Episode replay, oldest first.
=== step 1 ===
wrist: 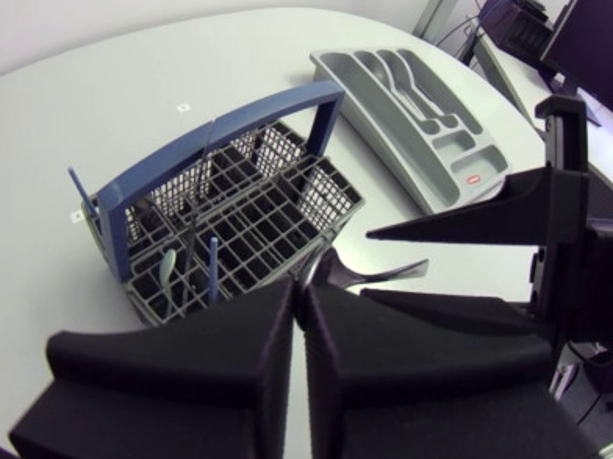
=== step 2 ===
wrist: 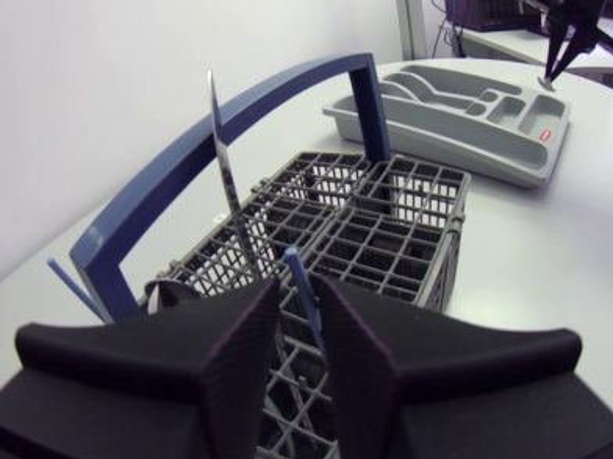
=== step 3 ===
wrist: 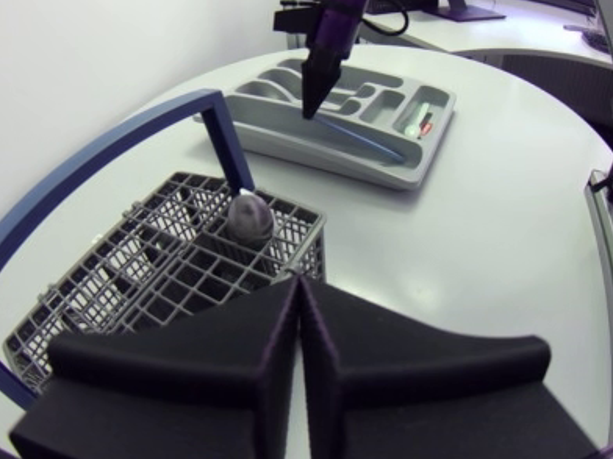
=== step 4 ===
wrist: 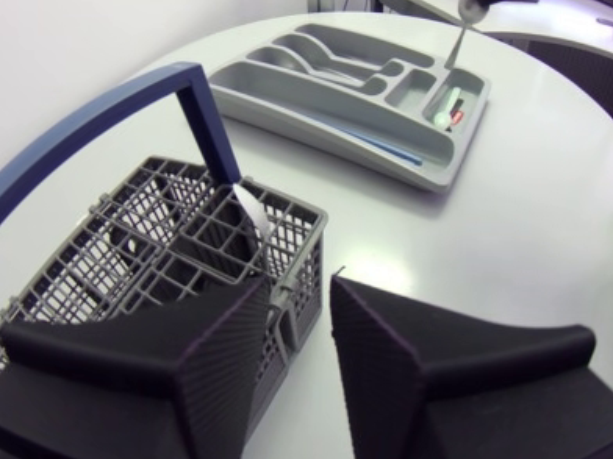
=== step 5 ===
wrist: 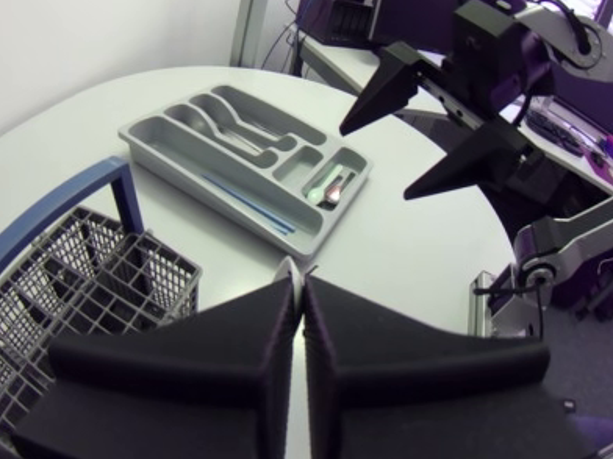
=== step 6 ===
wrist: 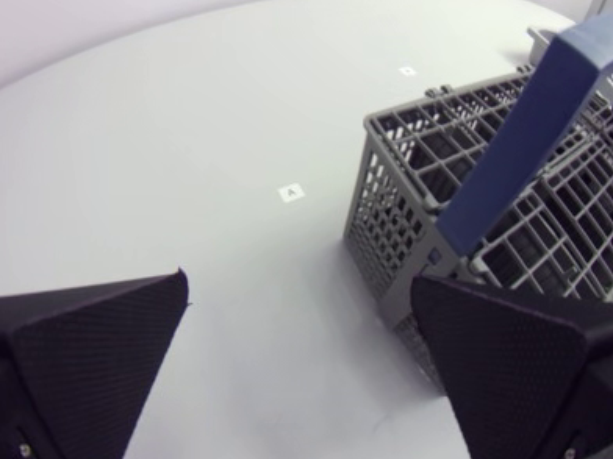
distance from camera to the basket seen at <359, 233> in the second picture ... 21.4 centimetres
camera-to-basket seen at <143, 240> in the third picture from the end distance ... 19.8 centimetres
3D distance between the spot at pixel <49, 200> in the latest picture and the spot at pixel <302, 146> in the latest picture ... 25.0 centimetres
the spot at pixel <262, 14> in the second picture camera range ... 73.0 centimetres
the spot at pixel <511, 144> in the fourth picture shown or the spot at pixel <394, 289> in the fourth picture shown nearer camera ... the spot at pixel <394, 289> in the fourth picture shown
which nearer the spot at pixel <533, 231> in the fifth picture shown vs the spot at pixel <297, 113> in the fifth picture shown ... the spot at pixel <533, 231> in the fifth picture shown
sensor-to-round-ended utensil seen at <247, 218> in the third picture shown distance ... 22.4 centimetres
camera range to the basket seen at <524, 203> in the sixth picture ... 14.6 centimetres
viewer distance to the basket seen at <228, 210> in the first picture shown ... 29.0 centimetres
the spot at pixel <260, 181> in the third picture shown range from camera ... 47.1 centimetres
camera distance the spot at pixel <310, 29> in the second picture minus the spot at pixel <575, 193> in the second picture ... 51.1 centimetres
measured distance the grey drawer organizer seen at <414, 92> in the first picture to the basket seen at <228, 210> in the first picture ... 53.1 centimetres
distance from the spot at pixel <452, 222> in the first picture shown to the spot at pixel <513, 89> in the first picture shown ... 109.9 centimetres
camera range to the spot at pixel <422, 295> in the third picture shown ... 32.5 centimetres
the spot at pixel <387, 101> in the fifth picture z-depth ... 26.0 centimetres
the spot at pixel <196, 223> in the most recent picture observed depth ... 26.9 centimetres
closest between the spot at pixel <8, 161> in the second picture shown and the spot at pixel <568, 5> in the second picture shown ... the spot at pixel <568, 5> in the second picture shown
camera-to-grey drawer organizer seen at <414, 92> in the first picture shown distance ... 65.5 centimetres
